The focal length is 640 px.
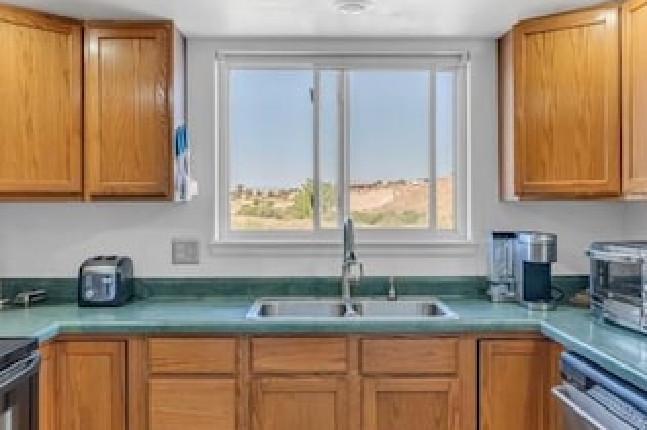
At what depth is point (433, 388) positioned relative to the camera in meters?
2.41

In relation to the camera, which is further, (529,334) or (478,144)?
(478,144)

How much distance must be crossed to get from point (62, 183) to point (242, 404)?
1.16 metres

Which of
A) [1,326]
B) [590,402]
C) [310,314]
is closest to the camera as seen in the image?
[590,402]

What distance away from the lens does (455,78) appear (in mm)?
3063

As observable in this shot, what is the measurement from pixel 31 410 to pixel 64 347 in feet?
1.19

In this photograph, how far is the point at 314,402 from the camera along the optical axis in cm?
241

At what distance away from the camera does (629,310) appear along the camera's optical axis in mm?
2155

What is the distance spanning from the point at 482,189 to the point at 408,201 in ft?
1.15

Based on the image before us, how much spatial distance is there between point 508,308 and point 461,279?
1.19 ft

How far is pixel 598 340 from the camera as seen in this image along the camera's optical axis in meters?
2.02

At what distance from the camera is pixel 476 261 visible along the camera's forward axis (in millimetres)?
3007

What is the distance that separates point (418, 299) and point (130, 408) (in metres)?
1.31

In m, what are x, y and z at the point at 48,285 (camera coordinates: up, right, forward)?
(-0.32, -1.26, 2.94)

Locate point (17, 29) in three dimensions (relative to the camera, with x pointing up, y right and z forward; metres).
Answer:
(0.74, -1.22, 2.54)

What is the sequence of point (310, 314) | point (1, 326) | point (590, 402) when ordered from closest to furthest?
point (590, 402) → point (1, 326) → point (310, 314)

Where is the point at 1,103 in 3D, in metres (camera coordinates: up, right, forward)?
(0.44, -1.27, 2.51)

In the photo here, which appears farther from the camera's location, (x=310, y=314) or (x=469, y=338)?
(x=310, y=314)

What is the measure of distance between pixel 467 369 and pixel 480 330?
0.16 m

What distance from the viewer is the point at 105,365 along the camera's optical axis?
2414mm

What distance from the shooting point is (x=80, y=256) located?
9.72ft

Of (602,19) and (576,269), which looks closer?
(602,19)

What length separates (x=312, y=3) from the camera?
2444 mm
